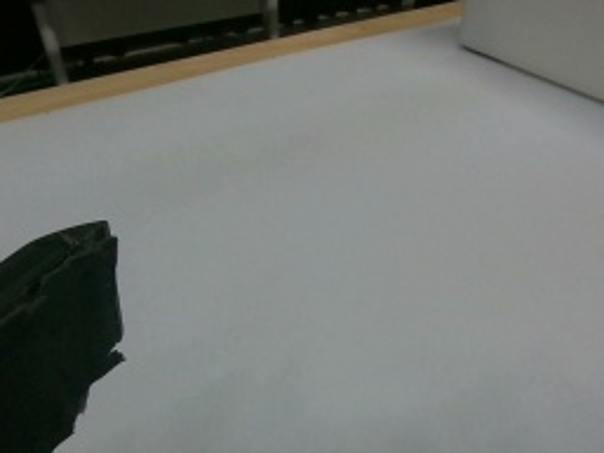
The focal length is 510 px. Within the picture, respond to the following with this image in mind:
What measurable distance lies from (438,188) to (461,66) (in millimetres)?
205

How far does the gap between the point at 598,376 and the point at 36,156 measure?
34.4 cm

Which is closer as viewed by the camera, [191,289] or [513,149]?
[191,289]

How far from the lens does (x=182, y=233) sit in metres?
0.276

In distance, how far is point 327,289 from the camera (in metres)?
0.244

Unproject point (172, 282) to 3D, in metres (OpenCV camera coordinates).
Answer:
(-0.062, 0.027, 0.248)

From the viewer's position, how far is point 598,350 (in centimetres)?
21.5

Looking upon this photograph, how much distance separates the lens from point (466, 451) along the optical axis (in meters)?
0.182

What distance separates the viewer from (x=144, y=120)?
1.252ft

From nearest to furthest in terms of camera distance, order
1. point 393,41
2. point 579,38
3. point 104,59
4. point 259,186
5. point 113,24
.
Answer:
point 259,186 → point 579,38 → point 393,41 → point 113,24 → point 104,59

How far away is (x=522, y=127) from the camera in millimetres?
368

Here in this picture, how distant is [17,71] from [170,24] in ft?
2.229

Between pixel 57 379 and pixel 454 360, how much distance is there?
6.85 inches

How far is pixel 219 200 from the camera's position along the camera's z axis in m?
0.300

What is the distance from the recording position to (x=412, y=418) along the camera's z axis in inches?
7.54

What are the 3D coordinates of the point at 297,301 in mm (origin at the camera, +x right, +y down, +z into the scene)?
(-2, 35, 238)

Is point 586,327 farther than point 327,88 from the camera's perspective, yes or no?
No

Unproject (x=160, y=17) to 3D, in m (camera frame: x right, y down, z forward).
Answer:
(-0.471, -0.702, 1.726)

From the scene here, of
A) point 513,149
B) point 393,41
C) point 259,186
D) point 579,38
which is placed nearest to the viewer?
point 259,186

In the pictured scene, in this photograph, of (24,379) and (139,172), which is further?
(139,172)

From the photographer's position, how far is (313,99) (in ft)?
1.332

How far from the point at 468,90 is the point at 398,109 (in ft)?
0.242

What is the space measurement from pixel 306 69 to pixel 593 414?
356 millimetres
